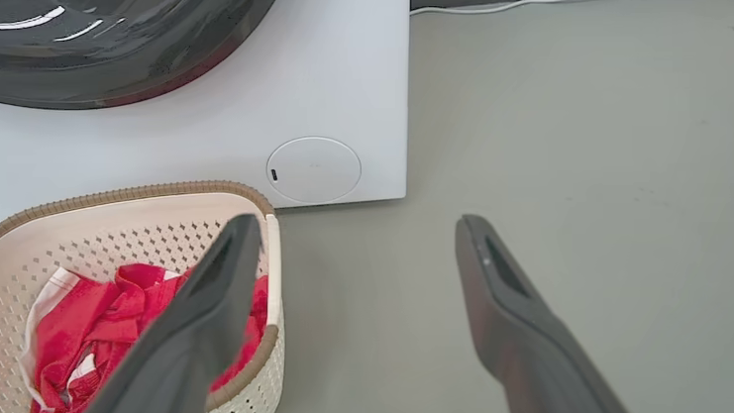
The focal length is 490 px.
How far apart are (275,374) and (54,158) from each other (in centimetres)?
35.5

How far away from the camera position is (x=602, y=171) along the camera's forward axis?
64.0cm

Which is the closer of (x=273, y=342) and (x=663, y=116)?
(x=273, y=342)

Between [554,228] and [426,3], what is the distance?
0.587 meters

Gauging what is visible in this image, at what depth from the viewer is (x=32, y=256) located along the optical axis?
19.49 inches

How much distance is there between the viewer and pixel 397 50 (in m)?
0.455

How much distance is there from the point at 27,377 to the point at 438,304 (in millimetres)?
426

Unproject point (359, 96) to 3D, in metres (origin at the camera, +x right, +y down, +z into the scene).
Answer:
(-0.009, -0.113, 0.498)

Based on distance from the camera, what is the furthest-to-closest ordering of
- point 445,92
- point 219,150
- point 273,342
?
point 445,92 → point 219,150 → point 273,342

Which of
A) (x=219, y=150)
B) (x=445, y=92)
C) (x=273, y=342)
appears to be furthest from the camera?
(x=445, y=92)

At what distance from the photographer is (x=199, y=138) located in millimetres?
525

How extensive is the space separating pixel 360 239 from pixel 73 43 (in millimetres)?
367

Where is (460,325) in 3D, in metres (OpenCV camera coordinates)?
(0.095, 0.123, 0.516)

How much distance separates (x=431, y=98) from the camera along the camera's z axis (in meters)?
0.797

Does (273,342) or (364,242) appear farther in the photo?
(364,242)

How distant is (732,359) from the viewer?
461 mm

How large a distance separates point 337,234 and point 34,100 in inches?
13.89

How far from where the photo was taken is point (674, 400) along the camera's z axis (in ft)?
1.459

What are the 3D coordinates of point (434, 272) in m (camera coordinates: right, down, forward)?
(0.075, 0.075, 0.563)

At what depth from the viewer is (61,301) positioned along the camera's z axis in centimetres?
51.5

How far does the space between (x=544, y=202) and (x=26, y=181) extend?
0.623m

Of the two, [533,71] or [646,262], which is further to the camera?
[533,71]

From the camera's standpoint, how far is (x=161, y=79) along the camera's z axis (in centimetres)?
43.0
